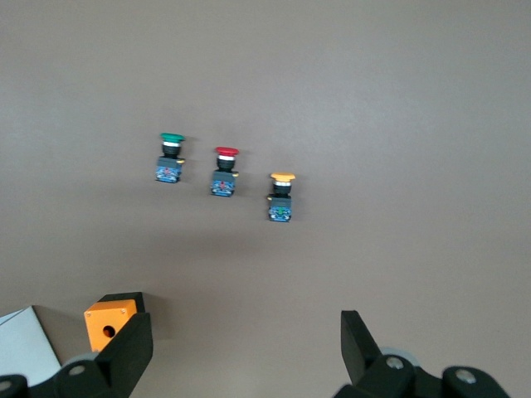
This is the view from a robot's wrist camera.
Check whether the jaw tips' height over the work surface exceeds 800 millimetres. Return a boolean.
False.
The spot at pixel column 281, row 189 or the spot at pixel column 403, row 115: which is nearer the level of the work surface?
spot at pixel column 403, row 115
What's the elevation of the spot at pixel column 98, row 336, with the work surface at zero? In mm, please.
65
